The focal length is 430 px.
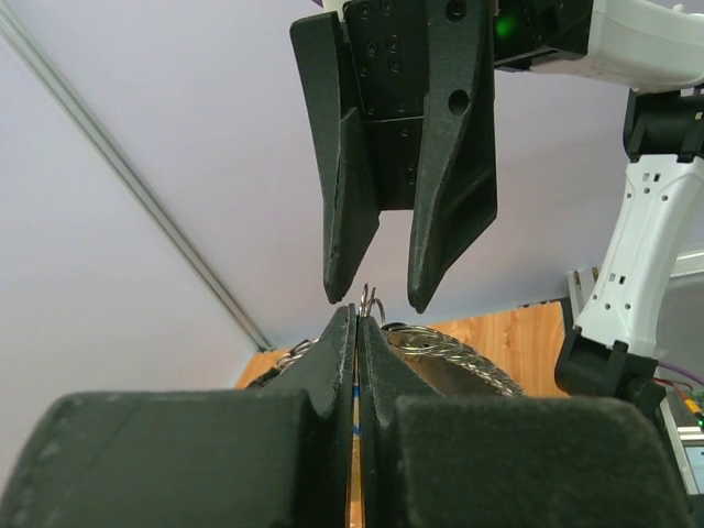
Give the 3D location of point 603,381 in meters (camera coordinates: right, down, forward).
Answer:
(0.239, 0.111, 0.416)

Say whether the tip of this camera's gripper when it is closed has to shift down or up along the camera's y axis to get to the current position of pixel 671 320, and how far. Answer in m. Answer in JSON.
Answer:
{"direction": "down", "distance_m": 0.054}

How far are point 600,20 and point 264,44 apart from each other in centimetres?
51.3

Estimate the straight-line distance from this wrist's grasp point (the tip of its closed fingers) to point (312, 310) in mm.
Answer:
855

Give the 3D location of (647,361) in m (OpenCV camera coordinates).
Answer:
(0.281, 0.091, 0.414)

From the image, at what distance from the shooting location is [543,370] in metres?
0.623

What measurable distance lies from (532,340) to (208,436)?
2.333ft

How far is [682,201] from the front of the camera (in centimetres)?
39.4

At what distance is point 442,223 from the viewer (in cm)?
17.3

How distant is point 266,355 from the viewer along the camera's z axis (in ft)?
3.396

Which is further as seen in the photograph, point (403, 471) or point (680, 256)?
point (680, 256)

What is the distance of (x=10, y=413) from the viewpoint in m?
0.636

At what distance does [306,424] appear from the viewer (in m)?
0.039

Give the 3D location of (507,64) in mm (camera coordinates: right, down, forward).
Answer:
(107, -146, 305)

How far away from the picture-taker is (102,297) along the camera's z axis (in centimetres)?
79.0

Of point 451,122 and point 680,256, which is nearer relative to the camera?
point 451,122

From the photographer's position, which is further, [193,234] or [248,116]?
[193,234]

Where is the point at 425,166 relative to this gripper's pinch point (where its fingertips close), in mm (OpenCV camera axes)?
(26, -57, 16)

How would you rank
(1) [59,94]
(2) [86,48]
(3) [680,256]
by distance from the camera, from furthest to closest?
(1) [59,94], (2) [86,48], (3) [680,256]

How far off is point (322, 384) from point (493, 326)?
708 mm

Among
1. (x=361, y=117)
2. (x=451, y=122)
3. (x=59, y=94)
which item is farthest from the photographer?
(x=59, y=94)

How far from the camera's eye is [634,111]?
1.384 feet

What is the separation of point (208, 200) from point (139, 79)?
0.246 m

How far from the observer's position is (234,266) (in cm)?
97.2

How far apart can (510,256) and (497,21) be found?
0.559 m

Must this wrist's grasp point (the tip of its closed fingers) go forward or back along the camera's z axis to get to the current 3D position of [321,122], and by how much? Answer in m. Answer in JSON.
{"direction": "forward", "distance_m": 0.035}

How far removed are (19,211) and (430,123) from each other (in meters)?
0.802
